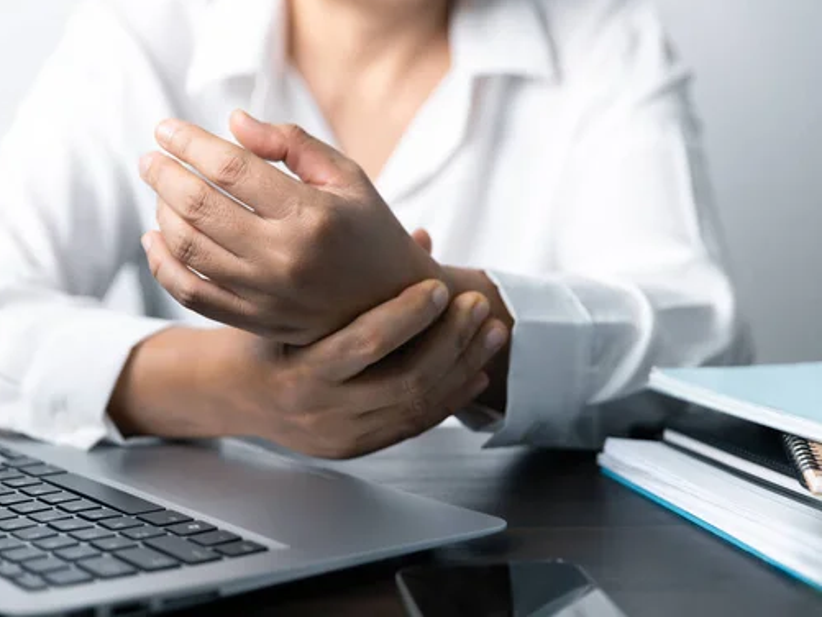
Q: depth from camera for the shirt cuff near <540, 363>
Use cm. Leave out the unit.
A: 104.6
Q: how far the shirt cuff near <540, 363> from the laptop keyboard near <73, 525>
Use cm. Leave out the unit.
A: 39.2
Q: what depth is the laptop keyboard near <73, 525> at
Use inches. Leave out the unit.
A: 29.6
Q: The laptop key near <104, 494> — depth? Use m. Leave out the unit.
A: 0.821
